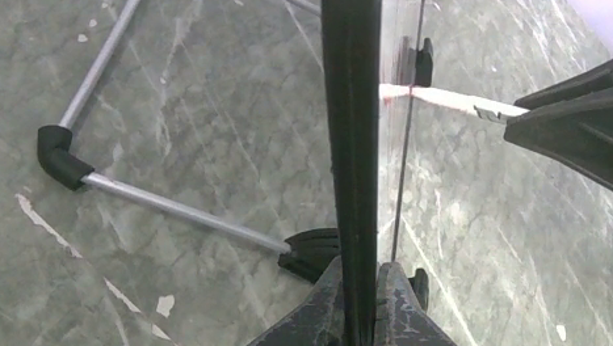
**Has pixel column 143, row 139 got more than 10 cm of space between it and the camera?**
Yes.

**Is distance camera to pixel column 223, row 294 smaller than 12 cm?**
No.

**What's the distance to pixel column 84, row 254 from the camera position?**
The depth is 21.4 cm.

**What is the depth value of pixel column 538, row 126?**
Roughly 26.2 cm.

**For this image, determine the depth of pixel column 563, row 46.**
Approximately 55.1 cm.

